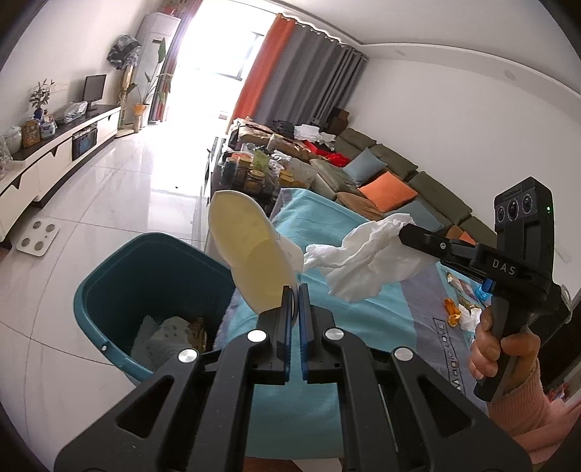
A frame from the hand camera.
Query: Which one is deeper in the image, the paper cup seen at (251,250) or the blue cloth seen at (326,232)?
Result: blue cloth
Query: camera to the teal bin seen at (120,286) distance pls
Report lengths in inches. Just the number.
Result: 8.5
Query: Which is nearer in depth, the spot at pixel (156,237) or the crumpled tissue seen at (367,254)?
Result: crumpled tissue seen at (367,254)
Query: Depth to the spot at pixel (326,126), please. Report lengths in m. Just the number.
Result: 3.207
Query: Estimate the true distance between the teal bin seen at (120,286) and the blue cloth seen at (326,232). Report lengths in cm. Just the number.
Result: 32.4
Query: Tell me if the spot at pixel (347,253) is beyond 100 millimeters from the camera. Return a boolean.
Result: true
